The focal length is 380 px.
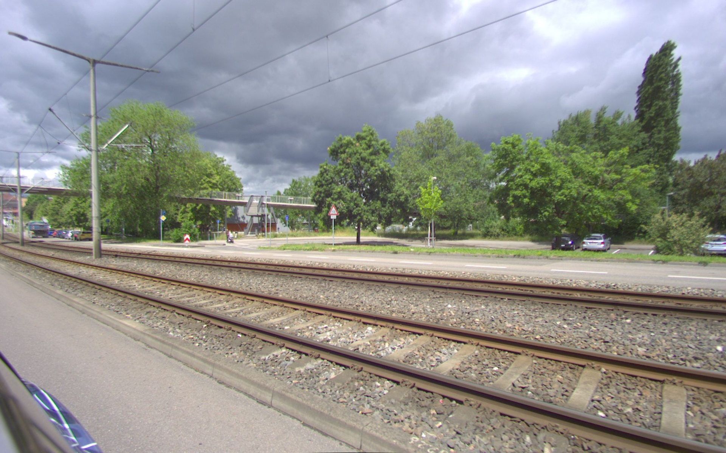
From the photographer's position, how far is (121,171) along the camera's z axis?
47608mm

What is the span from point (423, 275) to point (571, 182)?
14379 mm

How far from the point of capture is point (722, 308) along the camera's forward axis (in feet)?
19.8

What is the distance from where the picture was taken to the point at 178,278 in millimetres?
11748

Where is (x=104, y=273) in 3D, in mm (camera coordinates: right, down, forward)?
(-9386, 1740, 14006)

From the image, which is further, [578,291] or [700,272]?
[700,272]

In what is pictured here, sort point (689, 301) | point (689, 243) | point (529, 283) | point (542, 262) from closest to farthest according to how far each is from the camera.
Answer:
point (689, 301) < point (529, 283) < point (542, 262) < point (689, 243)

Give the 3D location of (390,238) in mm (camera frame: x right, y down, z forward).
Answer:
(4276, 1730, 49605)

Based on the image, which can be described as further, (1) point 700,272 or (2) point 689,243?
(2) point 689,243

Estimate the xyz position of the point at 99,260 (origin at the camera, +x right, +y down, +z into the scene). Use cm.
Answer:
(-1299, 171, 1900)

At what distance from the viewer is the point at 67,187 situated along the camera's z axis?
43.9 metres

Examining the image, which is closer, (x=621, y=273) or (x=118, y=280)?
(x=621, y=273)

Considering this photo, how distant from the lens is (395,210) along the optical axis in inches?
1540

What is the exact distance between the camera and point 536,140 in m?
21.7

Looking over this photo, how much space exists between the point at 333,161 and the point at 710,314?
34013 millimetres

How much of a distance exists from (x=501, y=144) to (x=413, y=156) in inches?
927

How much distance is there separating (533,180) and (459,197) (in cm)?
2363

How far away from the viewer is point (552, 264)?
47.5 ft

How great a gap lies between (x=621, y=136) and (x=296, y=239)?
1484 inches

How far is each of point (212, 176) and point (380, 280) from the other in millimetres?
73556

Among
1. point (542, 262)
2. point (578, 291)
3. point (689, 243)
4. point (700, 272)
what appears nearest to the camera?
point (578, 291)

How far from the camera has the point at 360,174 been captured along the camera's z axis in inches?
1631

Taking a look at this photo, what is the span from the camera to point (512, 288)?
8426 mm
